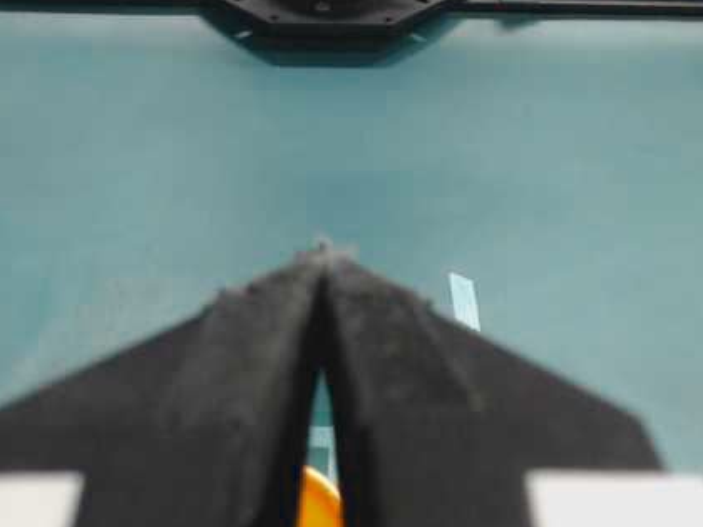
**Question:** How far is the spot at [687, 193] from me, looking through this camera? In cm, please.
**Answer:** Depth: 60.5 cm.

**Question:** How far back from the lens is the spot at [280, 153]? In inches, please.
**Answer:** I'd say 24.4 in.

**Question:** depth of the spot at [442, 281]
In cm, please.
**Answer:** Roughly 53.6 cm from the viewpoint.

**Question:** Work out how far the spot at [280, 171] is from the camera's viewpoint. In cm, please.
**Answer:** The spot at [280, 171] sits about 60.5 cm away.

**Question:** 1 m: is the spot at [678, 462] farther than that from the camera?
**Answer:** No.

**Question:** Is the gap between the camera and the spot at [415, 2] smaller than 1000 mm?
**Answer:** Yes.

